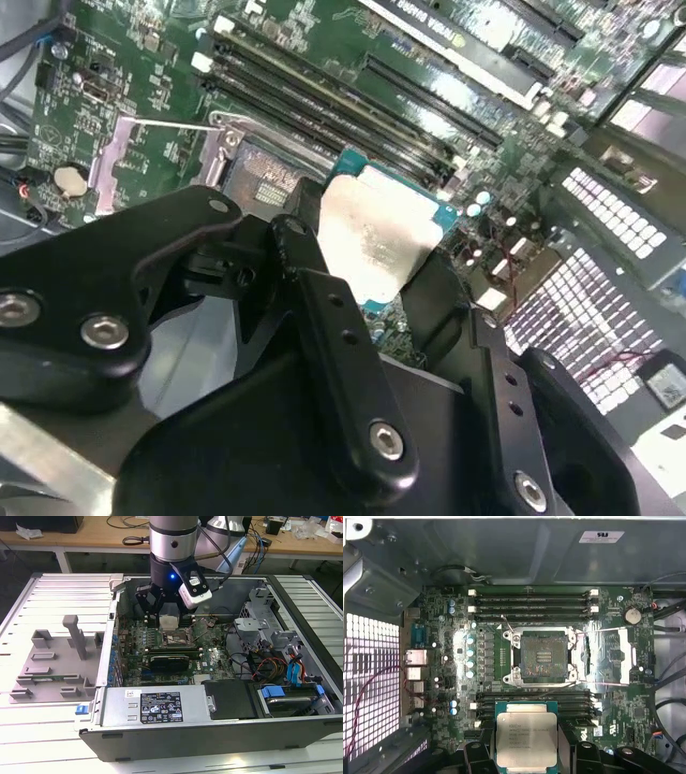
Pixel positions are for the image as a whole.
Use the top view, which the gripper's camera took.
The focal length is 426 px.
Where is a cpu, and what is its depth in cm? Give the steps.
Location: (376, 239)
Opposite edges: (321, 201), (421, 265)
Size in pixels = √((421 − 321)² + (265 − 201)²) = 119 px
True size ≈ 4.2 cm
Depth = focal length × true size ÷ size in pixels = 426 × 4.2 ÷ 119 = 15.0 cm
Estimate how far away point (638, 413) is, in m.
0.158
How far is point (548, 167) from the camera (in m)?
0.255
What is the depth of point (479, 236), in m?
0.277
